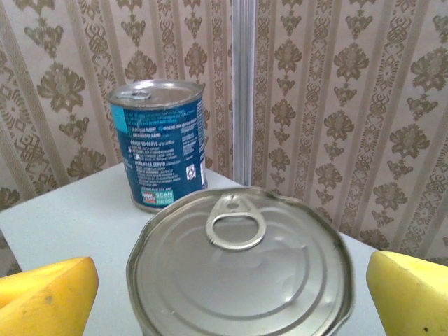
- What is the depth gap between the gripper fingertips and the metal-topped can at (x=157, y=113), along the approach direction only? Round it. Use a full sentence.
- The along-axis distance from the fingertips to the metal-topped can at (x=157, y=113) works out to 0.15 m.
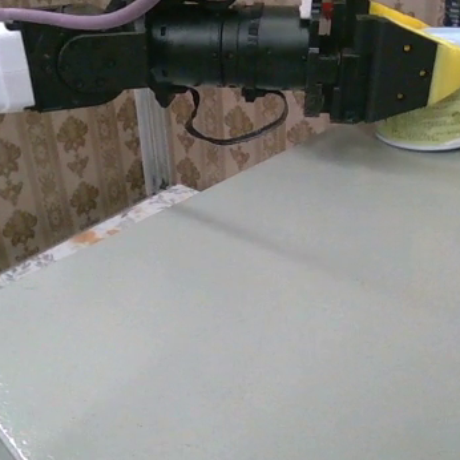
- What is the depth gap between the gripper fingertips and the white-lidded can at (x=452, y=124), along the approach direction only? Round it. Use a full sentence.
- The along-axis distance from the fingertips to the white-lidded can at (x=452, y=124) works out to 0.24 m.
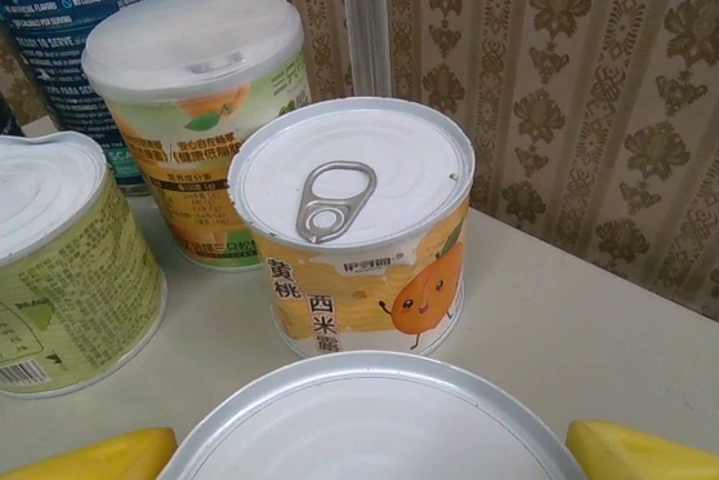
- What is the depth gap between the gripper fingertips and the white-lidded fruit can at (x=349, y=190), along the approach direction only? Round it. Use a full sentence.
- The along-axis distance from the fingertips to the white-lidded fruit can at (x=349, y=190) works out to 0.07 m.
